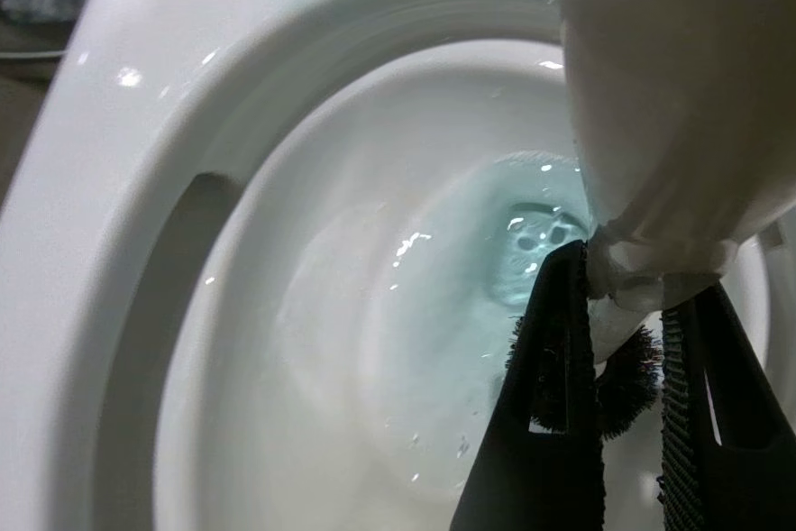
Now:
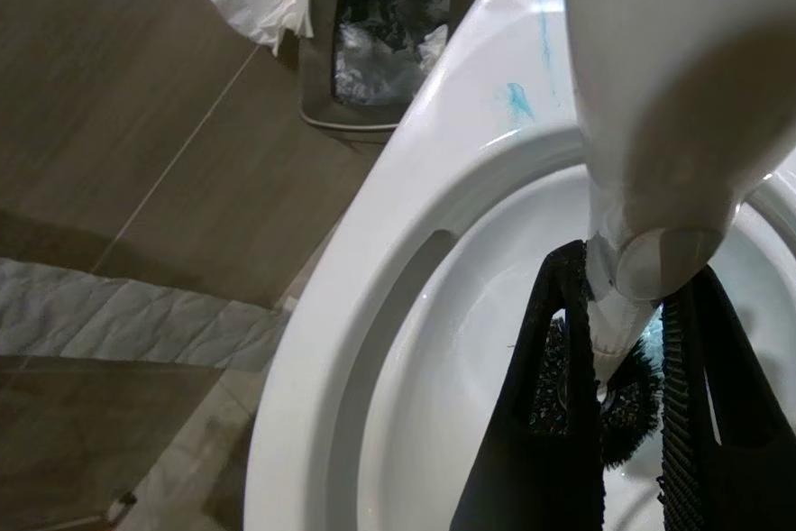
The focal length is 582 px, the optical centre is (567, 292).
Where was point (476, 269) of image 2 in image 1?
[280, 231]
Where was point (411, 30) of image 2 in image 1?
out of view
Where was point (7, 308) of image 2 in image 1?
out of view
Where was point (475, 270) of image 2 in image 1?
[279, 234]
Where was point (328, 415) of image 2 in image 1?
[68, 500]
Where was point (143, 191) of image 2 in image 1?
out of view
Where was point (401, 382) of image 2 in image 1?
[198, 416]
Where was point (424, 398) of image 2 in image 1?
[241, 429]
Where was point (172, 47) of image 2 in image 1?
out of view
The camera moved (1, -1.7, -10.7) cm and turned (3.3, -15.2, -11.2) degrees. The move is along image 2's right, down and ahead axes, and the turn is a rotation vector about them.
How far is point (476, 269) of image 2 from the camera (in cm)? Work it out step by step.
Match in image 1: (280, 231)
Lens distortion: small
Corrected for the turn = (280, 231) rotated by (-3.3, 15.2, 11.2) degrees = (466, 233)
Shift in y = 233 - 269 = -36 px
Pixels from centre = 233 - 292 = -59 px
Depth = (focal length · move down - pixels from centre · move ahead) / shift = (582 · (-1.7) - (-59) · (-10.7)) / (-36) = (-989.4 - 631.3) / (-36) = -1620.7 / (-36) = 45.0 cm
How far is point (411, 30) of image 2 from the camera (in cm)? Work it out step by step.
Match in image 1: out of view, so can't triangulate
Depth by eye ≈ 62.5 cm
